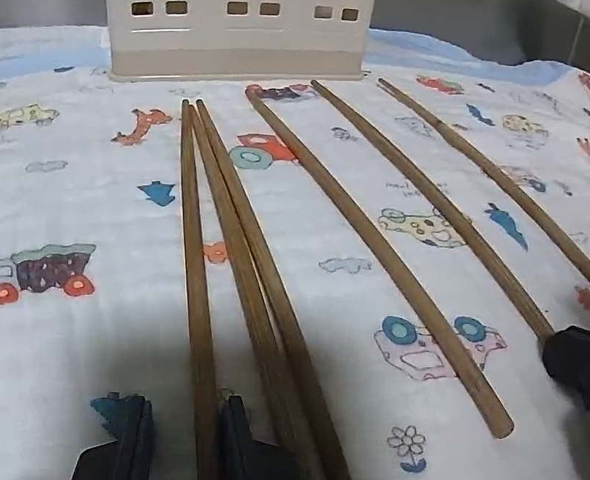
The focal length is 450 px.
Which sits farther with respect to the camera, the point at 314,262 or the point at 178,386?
the point at 314,262

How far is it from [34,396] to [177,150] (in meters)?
0.146

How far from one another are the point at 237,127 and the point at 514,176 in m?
0.182

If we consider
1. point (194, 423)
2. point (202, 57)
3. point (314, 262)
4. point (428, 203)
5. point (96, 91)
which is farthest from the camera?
point (202, 57)

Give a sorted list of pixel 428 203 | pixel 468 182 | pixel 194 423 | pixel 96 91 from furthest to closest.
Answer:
pixel 96 91
pixel 468 182
pixel 428 203
pixel 194 423

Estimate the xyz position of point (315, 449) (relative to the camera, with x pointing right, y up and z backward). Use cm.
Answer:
(0.8, -6.0, -12.1)

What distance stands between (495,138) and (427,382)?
0.760 feet

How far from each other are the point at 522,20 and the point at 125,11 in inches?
19.97

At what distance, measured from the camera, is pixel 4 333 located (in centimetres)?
12.7

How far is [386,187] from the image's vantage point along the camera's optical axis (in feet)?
0.747

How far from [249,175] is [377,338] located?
0.334 feet

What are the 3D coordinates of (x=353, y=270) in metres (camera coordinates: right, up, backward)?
(0.024, -0.012, -0.179)

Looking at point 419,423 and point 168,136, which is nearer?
point 419,423

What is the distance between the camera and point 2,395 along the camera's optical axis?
11.0 cm

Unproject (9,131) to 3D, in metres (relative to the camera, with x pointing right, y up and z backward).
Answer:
(-0.162, 0.070, -0.221)

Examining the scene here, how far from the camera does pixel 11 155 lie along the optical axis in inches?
8.00

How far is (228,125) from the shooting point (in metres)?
0.251

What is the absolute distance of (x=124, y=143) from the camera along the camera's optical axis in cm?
22.2

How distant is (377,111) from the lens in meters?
0.299

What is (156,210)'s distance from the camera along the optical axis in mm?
185

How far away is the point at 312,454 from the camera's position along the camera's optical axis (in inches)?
4.72

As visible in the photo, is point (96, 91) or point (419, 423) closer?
point (419, 423)
